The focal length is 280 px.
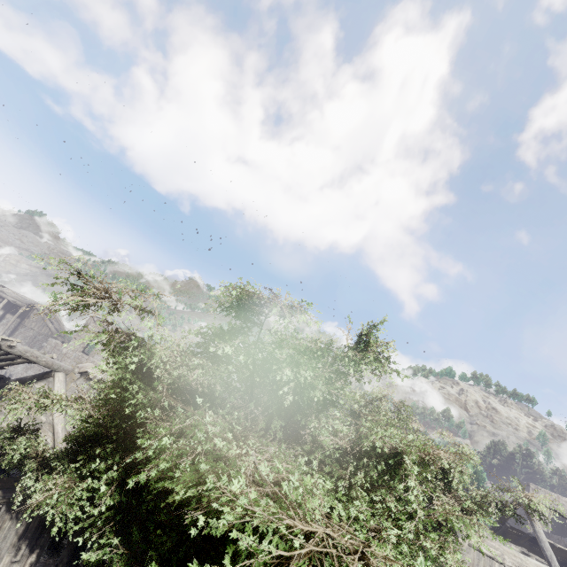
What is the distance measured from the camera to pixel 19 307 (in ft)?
133

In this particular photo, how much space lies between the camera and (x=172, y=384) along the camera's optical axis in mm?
5848

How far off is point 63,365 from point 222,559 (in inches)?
551

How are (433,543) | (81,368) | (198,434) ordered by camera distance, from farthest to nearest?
(81,368) → (433,543) → (198,434)

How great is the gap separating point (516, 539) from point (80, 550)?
26699mm

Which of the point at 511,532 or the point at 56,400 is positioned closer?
the point at 56,400

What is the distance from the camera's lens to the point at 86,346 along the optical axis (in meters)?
35.6

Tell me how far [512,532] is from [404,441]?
25.5 meters

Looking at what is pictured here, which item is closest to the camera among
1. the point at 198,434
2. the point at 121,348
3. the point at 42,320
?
the point at 198,434

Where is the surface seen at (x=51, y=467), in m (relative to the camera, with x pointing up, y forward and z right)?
(-4.67, 7.21, -5.89)

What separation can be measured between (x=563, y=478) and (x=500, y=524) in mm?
79765

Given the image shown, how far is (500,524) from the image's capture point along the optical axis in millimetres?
19734

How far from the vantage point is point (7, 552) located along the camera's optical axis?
9250 mm

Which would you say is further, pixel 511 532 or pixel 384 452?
pixel 511 532

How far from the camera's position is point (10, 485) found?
9.02 m

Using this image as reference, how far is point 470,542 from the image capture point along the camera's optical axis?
1433cm

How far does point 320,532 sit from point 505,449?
102773 millimetres

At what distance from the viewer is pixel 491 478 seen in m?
65.8

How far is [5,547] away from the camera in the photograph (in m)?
9.19

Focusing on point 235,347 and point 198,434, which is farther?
point 235,347

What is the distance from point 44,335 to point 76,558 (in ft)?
130

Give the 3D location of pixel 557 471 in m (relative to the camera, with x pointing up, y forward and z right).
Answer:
(-47.02, 70.81, 68.49)

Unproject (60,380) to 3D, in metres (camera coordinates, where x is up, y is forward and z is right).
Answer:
(-4.61, 13.46, -10.58)
